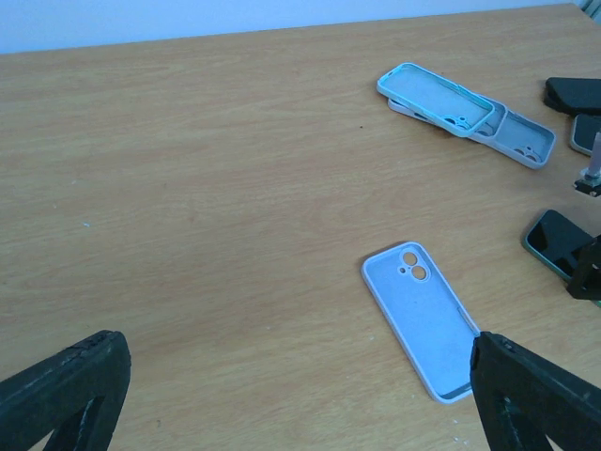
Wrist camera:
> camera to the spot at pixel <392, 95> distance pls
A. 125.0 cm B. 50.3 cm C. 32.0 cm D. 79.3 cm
B. 50.3 cm
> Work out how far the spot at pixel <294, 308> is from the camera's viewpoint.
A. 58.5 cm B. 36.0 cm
B. 36.0 cm
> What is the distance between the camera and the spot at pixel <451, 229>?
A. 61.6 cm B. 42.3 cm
B. 42.3 cm
